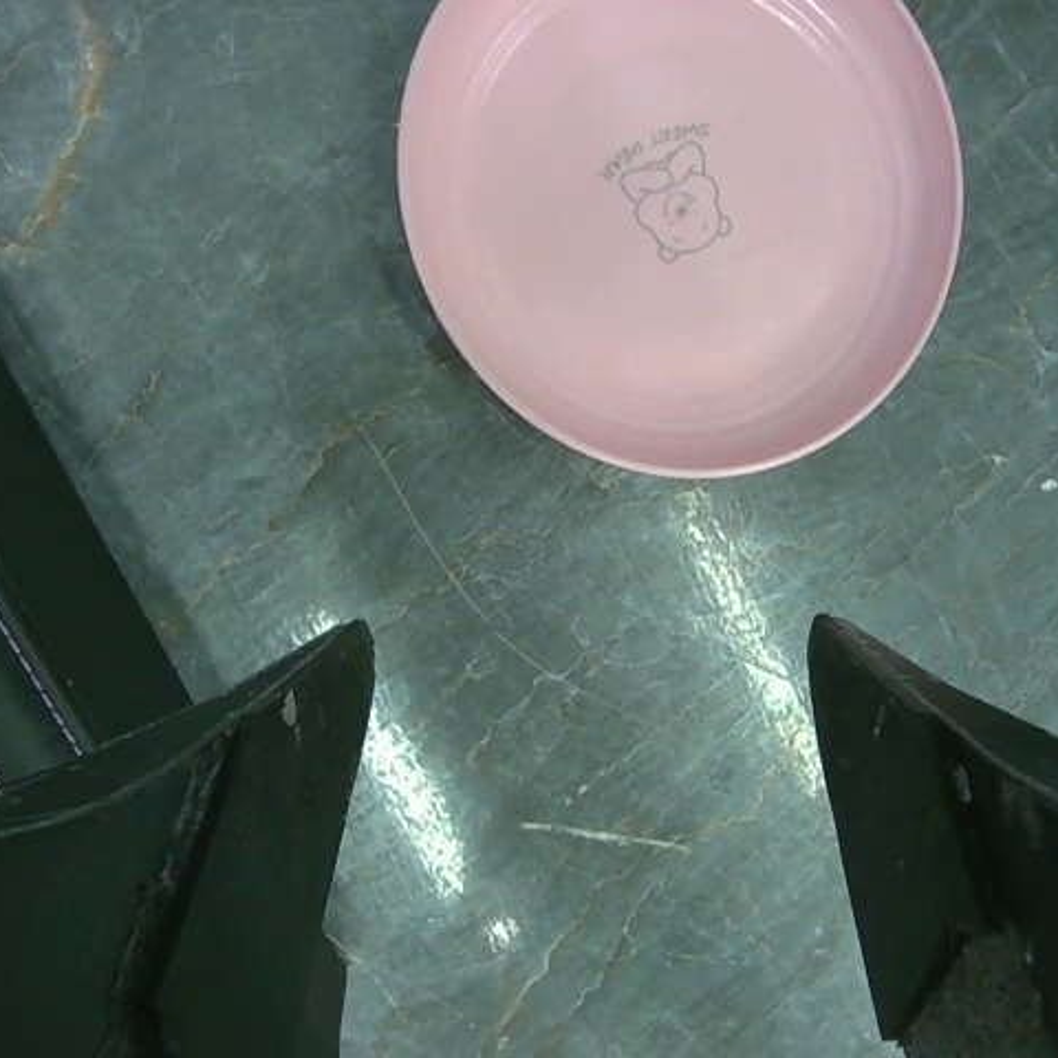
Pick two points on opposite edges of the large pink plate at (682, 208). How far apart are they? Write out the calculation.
Physical span ≈ 19.4 cm
Edge pixels: (411, 238), (957, 238)
Span in the image = 957 − 411 = 546 px
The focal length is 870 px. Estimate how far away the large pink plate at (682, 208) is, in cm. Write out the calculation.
Depth = focal length × physical span ÷ span in the image = 870 × 19.4 ÷ 546 = 30.9 cm
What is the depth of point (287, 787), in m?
0.109
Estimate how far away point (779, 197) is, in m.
0.320
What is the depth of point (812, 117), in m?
0.319
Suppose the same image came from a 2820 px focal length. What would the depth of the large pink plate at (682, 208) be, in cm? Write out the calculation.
Depth = focal length × physical span ÷ span in the image = 2820 × 19.4 ÷ 546 = 100.2 cm
